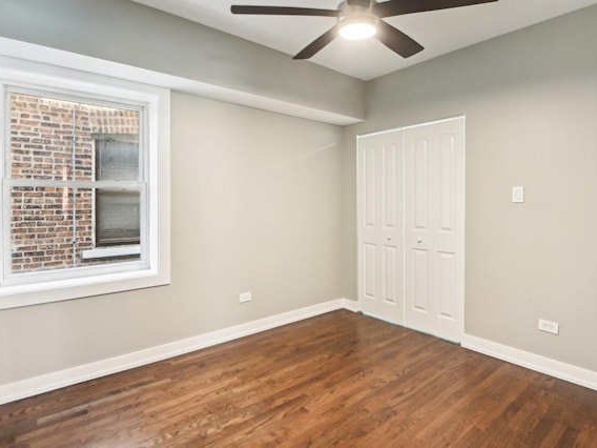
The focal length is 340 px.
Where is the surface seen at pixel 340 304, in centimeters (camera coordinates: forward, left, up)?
(446, -54, -105)

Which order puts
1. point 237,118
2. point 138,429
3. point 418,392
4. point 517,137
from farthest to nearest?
point 237,118, point 517,137, point 418,392, point 138,429

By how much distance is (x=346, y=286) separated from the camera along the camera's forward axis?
447 centimetres

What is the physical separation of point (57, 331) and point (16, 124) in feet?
5.08

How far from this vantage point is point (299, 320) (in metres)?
3.96

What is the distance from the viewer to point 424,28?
2897mm

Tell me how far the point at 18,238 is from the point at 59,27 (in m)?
1.50

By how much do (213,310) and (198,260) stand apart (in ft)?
1.73

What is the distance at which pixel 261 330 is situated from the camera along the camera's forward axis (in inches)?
143

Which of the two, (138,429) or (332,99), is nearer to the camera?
(138,429)

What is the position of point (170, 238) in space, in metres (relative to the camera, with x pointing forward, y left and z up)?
(3.04, 1.14, -0.13)

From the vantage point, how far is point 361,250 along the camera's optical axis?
4.25 m

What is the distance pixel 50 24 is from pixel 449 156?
335 centimetres

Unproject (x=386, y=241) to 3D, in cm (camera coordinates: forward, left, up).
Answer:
(396, -102, -20)

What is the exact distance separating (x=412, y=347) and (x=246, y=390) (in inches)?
64.5

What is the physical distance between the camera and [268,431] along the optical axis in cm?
203

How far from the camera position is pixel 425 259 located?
3.58 meters

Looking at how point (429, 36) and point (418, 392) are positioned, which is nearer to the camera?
point (418, 392)

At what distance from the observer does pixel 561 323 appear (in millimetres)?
2687

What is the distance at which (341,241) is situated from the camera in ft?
14.7

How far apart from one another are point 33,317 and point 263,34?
2855 mm

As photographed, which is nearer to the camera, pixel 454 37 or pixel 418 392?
pixel 418 392

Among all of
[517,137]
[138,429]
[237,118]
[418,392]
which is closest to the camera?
[138,429]
